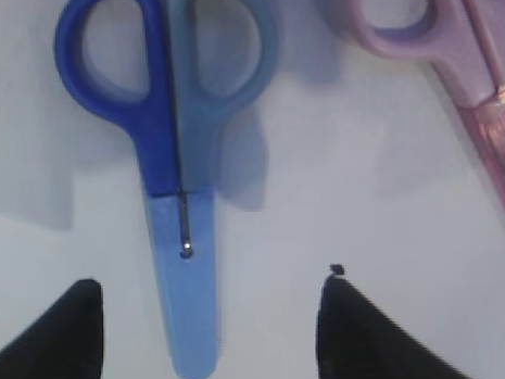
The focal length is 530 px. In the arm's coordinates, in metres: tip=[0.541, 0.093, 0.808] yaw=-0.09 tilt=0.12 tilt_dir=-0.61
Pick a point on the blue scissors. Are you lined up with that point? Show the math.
Blue scissors: at (173, 125)
Where the gripper would land: (198, 248)
Offset right in the image: about -0.006 m
Offset up in the image: about 0.037 m
Image right, in the arm's axes = (cos(yaw), sin(yaw)) = (cos(-0.09), sin(-0.09)) = (0.996, -0.090)
Image up, in the arm's axes = (-sin(yaw), cos(yaw)) = (0.090, 0.996)
Move = offset right * image right + offset up * image up = -0.006 * (0.996, -0.090) + 0.037 * (0.090, 0.996) = (-0.003, 0.037) m
Target = tip + move = (0.541, 0.093) + (-0.003, 0.037) = (0.538, 0.130) m
Distance to move = sqrt((-0.003)^2 + 0.037^2) = 0.037 m
Lined up (within 0.02 m)? 0.037 >= 0.02, so no
